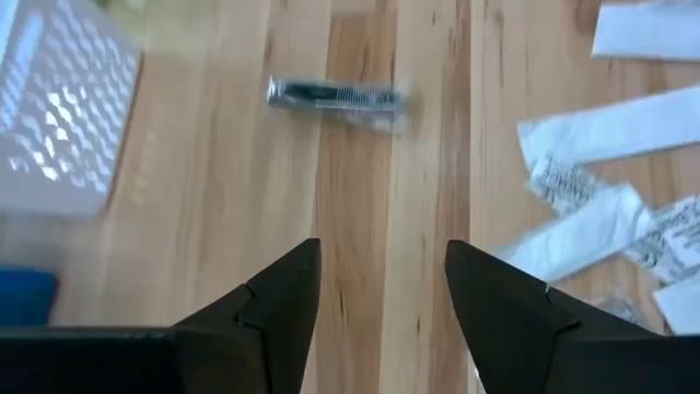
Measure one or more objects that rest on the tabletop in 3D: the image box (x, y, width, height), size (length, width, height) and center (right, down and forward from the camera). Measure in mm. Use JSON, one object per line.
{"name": "clear plastic wrapper", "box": [267, 77, 143, 58], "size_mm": [81, 26, 16], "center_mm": [-7, -55, 209]}

